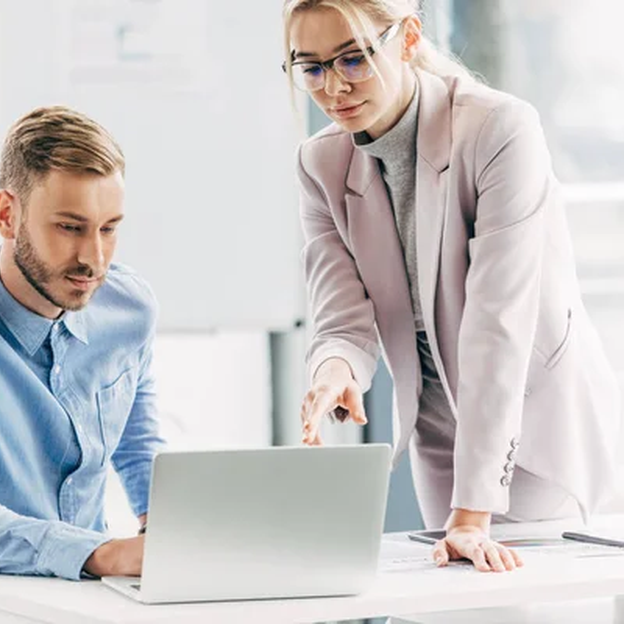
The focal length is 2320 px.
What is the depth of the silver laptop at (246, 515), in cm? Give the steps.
Edge pixels: (102, 579), (377, 568)
Real span ~ 28.4 cm
Span in pixels = sqrt((377 - 102)**2 + (579 - 568)**2) = 275 px
Distance from the camera = focal length * real span / span in pixels = 2320 * 28.4 / 275 = 239.6 cm
